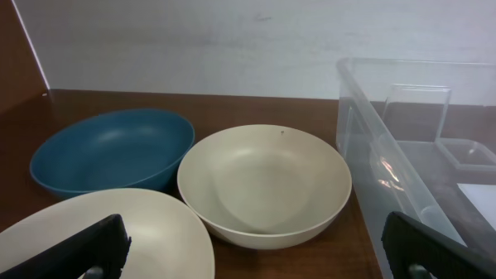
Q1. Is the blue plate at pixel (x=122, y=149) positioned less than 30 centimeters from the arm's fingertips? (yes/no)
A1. no

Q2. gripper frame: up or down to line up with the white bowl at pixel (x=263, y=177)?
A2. down

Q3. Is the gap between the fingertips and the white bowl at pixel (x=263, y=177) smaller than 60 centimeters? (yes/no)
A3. yes

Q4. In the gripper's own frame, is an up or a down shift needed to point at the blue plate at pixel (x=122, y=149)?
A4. down

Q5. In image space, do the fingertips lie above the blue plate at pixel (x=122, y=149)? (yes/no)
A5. no

